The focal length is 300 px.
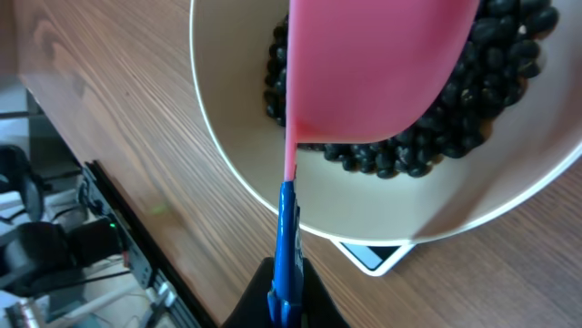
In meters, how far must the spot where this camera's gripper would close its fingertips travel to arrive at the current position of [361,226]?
0.049

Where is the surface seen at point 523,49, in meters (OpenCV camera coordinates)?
(0.097, -0.047, 0.121)

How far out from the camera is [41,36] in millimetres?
559

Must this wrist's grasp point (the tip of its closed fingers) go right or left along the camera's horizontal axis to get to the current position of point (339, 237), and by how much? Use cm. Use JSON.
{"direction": "right", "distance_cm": 2.3}

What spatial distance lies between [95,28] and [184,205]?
293 mm

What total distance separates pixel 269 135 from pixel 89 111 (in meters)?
0.468

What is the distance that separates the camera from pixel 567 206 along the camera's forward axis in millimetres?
158

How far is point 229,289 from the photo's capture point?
1.200ft

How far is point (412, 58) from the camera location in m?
0.076

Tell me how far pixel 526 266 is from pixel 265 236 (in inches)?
8.34

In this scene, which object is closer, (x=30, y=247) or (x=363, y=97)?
(x=363, y=97)

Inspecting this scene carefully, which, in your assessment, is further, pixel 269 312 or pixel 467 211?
pixel 467 211

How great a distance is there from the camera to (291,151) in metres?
0.082

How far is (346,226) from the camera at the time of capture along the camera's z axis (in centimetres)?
13.2

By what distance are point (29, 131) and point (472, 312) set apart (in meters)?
2.833

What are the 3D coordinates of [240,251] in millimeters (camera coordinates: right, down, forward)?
(-54, 100, 336)

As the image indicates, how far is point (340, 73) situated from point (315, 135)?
0.065 ft

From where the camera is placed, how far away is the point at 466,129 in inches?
5.22

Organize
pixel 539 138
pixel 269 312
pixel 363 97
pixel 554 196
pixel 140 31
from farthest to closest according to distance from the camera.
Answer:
1. pixel 140 31
2. pixel 554 196
3. pixel 539 138
4. pixel 363 97
5. pixel 269 312

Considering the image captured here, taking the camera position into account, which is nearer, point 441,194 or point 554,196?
point 441,194

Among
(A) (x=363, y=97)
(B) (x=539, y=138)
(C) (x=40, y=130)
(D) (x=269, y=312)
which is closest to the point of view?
(D) (x=269, y=312)

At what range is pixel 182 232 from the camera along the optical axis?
40.4 cm

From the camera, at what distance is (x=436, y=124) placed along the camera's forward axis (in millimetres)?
136

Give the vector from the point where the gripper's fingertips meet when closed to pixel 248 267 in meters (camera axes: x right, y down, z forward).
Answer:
(-0.044, 0.083, 0.239)

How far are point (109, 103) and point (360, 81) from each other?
18.80 inches

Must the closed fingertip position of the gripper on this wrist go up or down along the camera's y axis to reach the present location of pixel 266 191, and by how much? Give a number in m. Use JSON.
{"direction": "up", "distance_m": 0.020}

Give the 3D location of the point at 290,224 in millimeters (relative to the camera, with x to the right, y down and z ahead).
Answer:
(1, 14, 70)
